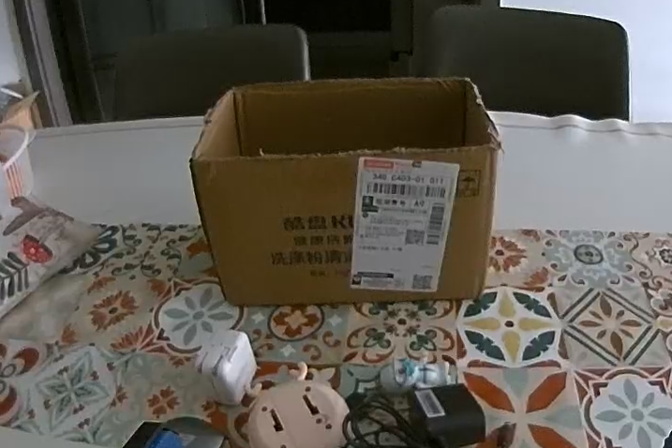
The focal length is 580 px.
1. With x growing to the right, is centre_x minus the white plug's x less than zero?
no
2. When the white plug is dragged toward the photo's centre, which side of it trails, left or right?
left
